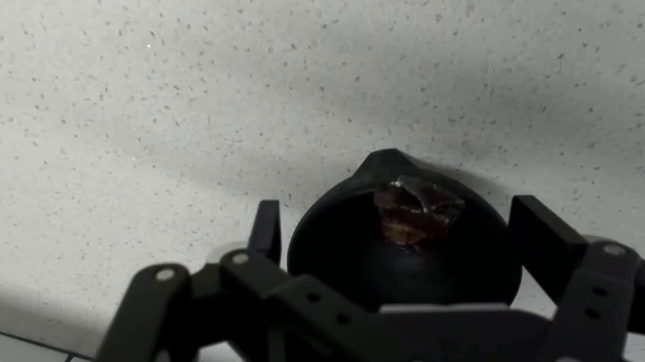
what is distance of point (34, 209) to the camera
Answer in a sentence.
That's 321 mm.
Guess how far the bowl located at (346, 253) is from the lens. Tell me briefly.
Around 255 mm.
At what distance from the camera does point (71, 88) appear? Tell me briefly.
258 mm from the camera.
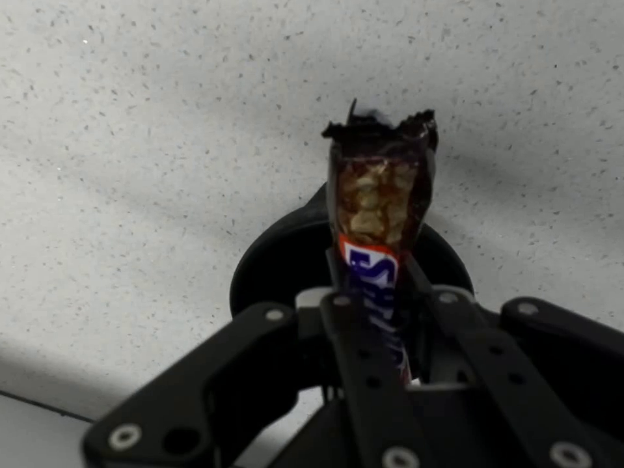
what is distance of point (543, 23) to the camera
Answer in a sentence.
That's 215 mm.
Guess how far the packet located at (375, 220) is from the lens. Tell me briefly.
Around 144 mm.
At what distance from the camera does point (457, 137) appear? Tell me briefly.
249 mm from the camera.
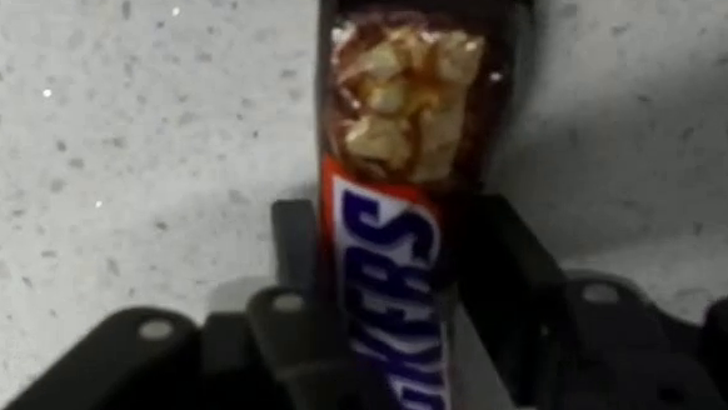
what is distance of the packet located at (410, 95) to the camera
Answer in a sentence.
That's 143 mm.
Guess how far point (5, 95) is from the lens. Tell me briefly.
Around 156 mm.
At what distance from the camera does point (119, 5) appear? Tell me briefly.
149 mm from the camera.
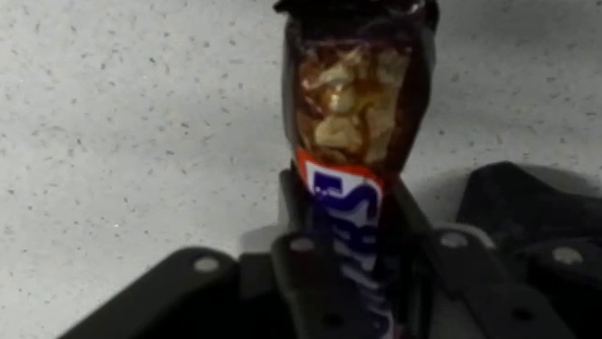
what is distance of point (126, 183) to the camera
Answer in a sentence.
That's 289 mm.
Guess how far point (544, 314) is from the lens. Tell me briefly.
Around 103 mm.
At what distance from the camera does the chocolate bar located at (357, 99) appear? Tell me briefly.
143 mm from the camera.
